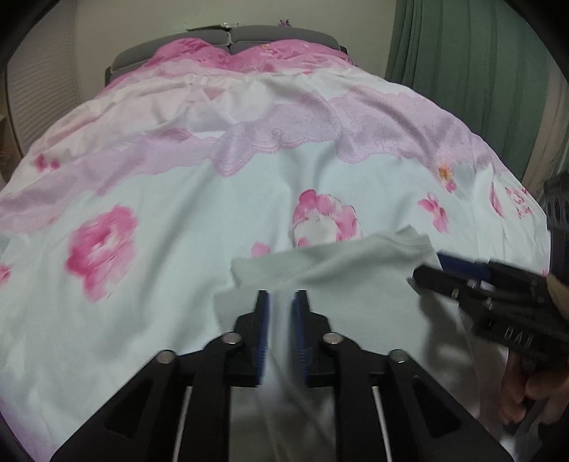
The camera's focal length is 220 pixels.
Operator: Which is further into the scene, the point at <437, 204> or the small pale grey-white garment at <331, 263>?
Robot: the point at <437, 204>
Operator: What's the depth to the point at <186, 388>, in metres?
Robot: 0.063 m
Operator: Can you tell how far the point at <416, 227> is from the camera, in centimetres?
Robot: 18.0 cm
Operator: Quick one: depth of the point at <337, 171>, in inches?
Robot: 7.7 in
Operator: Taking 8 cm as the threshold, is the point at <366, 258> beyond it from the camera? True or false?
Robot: true
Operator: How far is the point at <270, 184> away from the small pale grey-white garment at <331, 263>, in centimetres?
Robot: 8.8 cm
